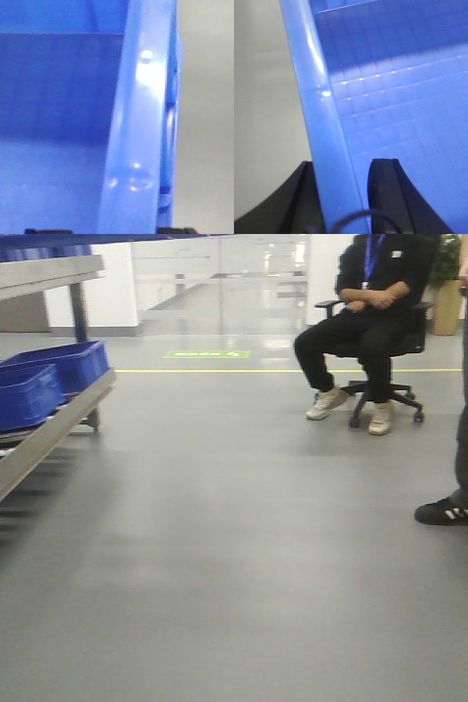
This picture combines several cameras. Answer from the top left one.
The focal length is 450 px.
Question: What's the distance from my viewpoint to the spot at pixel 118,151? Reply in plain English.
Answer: The distance from the camera to the spot at pixel 118,151 is 12 cm.

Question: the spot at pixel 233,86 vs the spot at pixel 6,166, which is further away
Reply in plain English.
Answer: In this photo, of the spot at pixel 233,86 and the spot at pixel 6,166, the more distant one is the spot at pixel 233,86.

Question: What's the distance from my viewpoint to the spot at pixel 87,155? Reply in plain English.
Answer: The distance between the lens and the spot at pixel 87,155 is 29 cm.

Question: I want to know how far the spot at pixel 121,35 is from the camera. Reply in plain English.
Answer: The depth of the spot at pixel 121,35 is 35 cm.

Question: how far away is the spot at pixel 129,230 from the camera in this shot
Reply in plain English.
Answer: The z-distance from the camera to the spot at pixel 129,230 is 11 cm.

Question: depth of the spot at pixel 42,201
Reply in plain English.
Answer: The depth of the spot at pixel 42,201 is 27 cm.

